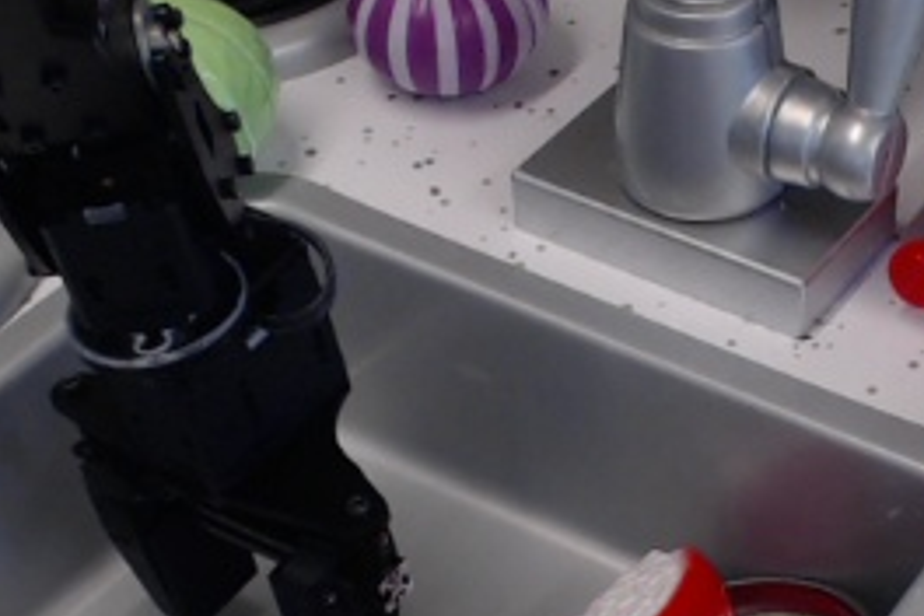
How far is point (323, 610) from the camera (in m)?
0.50
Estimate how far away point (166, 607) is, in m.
0.55
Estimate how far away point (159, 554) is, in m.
0.54
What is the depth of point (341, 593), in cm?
50.2
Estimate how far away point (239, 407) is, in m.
0.49
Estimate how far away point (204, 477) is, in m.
0.49
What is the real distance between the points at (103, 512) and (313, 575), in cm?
7.2
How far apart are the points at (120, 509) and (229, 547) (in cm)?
4.4
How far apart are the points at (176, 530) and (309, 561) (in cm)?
6.5
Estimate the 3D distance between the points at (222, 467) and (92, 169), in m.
0.07
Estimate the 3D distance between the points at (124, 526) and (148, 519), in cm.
0.7
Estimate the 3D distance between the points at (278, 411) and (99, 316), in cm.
5.2
